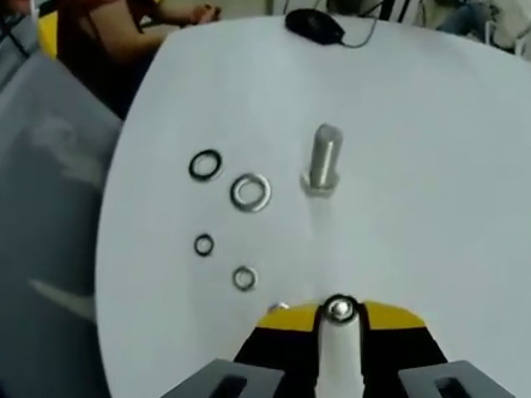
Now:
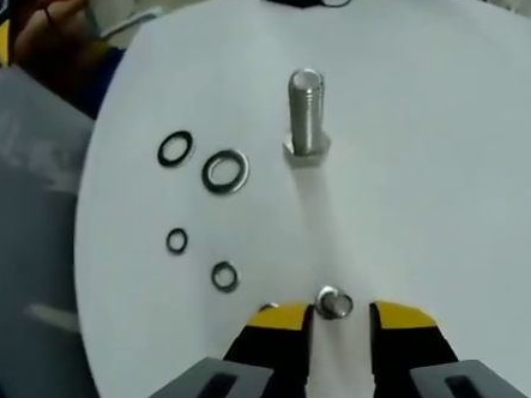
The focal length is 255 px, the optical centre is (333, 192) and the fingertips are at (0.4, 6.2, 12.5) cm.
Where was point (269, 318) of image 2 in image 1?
[279, 320]
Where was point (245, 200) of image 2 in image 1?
[266, 218]
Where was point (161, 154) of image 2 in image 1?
[191, 167]
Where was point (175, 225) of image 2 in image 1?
[203, 232]
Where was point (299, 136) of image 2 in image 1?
[316, 173]
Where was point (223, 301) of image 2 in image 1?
[241, 299]
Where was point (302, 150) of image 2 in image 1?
[317, 184]
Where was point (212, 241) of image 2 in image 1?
[235, 248]
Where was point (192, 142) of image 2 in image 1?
[221, 161]
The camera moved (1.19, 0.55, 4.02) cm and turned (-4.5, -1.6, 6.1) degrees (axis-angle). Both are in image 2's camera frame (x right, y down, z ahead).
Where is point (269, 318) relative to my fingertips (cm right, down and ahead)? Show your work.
In image 1: (279, 320)
Lens distortion: too large to triangulate
Estimated depth ≈ 8.6 cm
Right of the camera ≈ -2.4 cm
Down from the camera ≈ 4.8 cm
From the fingertips = (right, down, depth) - fingertips = (-2.4, 4.8, 8.6) - (0.4, 6.2, 12.5) = (-2.8, -1.4, -3.9) cm
Between the fingers? maybe
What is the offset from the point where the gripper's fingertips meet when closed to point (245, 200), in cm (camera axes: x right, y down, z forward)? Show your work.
In image 1: (266, 218)
Lens distortion: too large to triangulate
Estimated depth ≈ 16.4 cm
Right of the camera ≈ -5.9 cm
Down from the camera ≈ 0.6 cm
From the fingertips = (right, down, depth) - fingertips = (-5.9, 0.6, 16.4) - (0.4, 6.2, 12.5) = (-6.3, -5.6, 3.9) cm
Between the fingers? no
